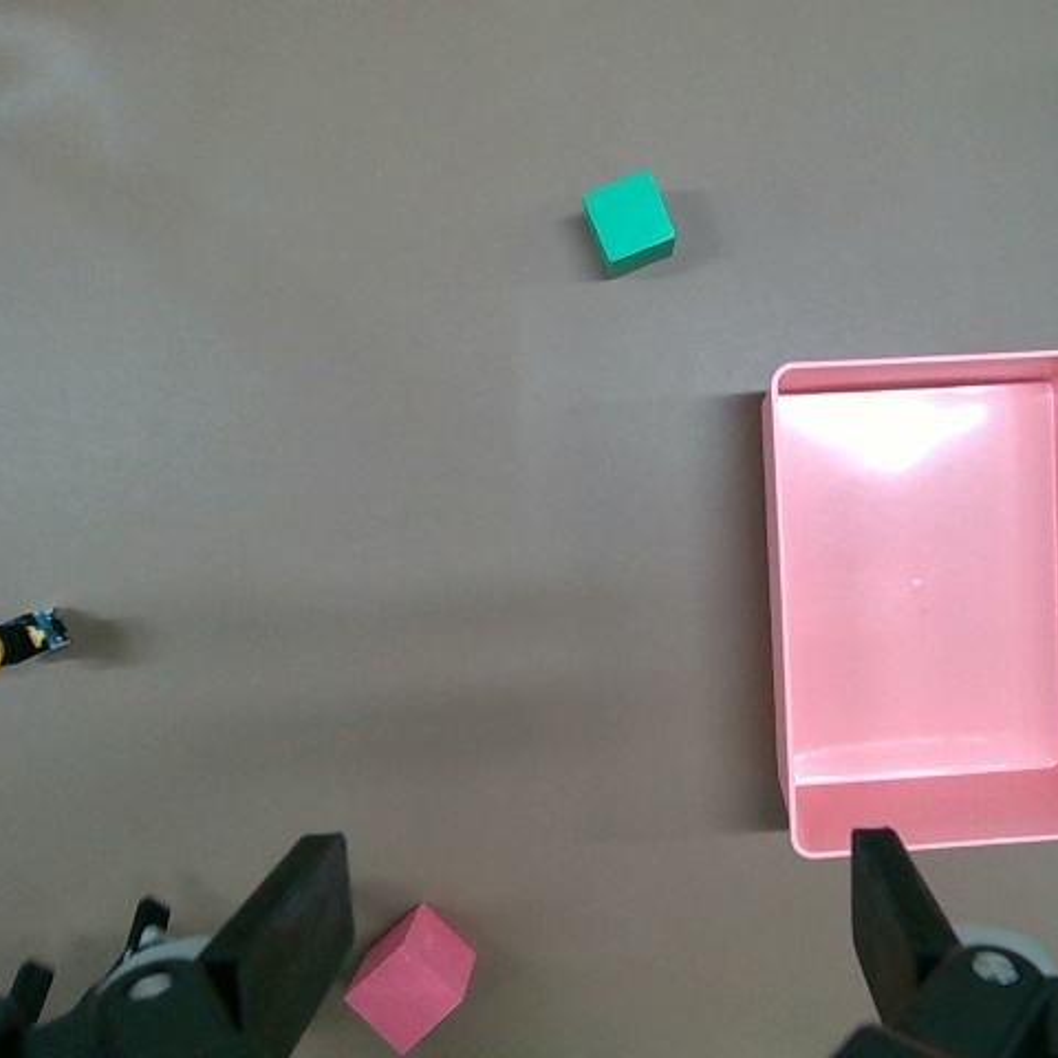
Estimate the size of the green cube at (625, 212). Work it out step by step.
Actual size ≈ 5.6 cm
Edge pixels: (614, 183), (646, 263)
Size in the image = sqrt((646 - 614)^2 + (263 - 183)^2) = 86 px
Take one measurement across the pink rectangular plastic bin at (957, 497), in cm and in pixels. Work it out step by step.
Actual size ≈ 32.8 cm
Edge pixels: (952, 357), (972, 842)
Size in the image = sqrt((972 - 952)^2 + (842 - 357)^2) = 485 px
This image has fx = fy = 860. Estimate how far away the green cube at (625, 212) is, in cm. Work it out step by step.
Depth = focal length * actual size / size in the image = 860 * 5.6 / 86 = 56.0 cm
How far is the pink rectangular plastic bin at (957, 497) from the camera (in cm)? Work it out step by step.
Depth = focal length * actual size / size in the image = 860 * 32.8 / 485 = 58.2 cm
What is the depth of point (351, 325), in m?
0.615
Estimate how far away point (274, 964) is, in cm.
11.9
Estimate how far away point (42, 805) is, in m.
0.634
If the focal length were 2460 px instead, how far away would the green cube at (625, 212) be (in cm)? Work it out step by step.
Depth = focal length * actual size / size in the image = 2460 * 5.6 / 86 = 160.2 cm
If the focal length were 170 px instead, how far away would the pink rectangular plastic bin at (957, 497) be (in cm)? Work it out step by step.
Depth = focal length * actual size / size in the image = 170 * 32.8 / 485 = 11.5 cm
